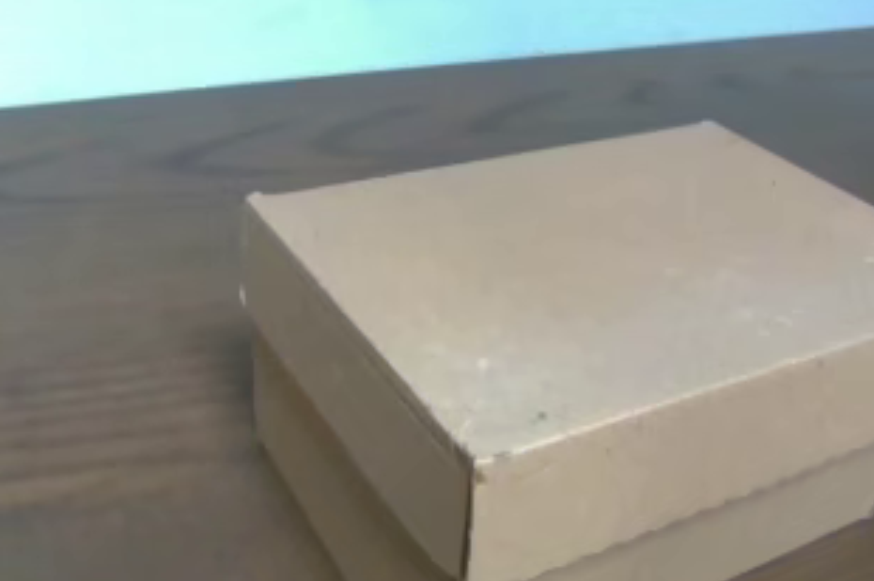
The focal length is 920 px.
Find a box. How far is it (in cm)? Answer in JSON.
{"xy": [616, 345], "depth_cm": 22.9}
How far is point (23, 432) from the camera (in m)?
0.341
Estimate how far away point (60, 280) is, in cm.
41.8
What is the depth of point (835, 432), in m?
0.256
